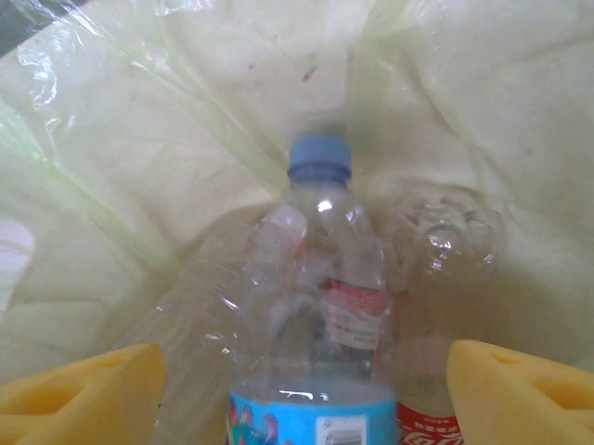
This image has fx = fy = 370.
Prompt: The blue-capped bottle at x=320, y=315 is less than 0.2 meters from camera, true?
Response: Yes.

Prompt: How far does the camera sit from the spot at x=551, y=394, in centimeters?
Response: Close to 6.9 centimeters.

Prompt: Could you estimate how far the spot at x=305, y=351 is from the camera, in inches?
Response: Estimated at 4.2 inches.

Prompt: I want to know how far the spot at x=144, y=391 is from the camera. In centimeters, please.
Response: I'd estimate 8.3 centimeters.

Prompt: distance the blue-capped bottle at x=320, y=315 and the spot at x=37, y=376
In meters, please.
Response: 0.070 meters or so.

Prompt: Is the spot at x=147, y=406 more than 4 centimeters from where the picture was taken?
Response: Yes.

